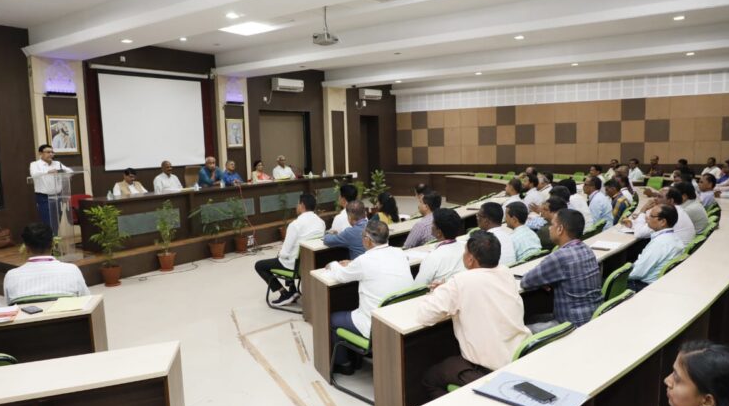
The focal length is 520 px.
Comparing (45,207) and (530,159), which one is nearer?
(45,207)

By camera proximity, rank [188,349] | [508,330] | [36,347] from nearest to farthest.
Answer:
1. [508,330]
2. [36,347]
3. [188,349]

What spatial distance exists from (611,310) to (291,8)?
15.2ft

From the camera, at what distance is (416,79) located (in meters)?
12.5

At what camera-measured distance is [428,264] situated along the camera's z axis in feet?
11.3

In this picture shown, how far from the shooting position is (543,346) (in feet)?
7.71

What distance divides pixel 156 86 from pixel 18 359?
24.6ft

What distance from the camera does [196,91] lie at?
10427 millimetres

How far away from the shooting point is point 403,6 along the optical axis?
23.8 feet

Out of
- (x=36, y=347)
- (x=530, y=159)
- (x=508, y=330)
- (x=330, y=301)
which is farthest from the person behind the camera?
(x=530, y=159)

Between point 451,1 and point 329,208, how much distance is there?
16.5 feet

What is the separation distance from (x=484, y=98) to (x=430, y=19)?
7.15 m

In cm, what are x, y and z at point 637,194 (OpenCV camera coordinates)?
(461, -14, 881)

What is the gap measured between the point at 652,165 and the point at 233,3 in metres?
10.5

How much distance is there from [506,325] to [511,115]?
12.8m

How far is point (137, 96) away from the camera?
940 centimetres

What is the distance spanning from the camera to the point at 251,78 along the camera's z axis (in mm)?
11547

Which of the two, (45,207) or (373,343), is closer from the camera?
(373,343)

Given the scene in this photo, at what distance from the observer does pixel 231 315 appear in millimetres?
5296

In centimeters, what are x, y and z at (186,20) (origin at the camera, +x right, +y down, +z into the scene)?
(-209, -214, 613)

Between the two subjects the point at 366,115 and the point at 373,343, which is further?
the point at 366,115

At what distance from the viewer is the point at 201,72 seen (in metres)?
10.5

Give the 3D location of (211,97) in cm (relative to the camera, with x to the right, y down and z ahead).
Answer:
(-317, -218, 1079)
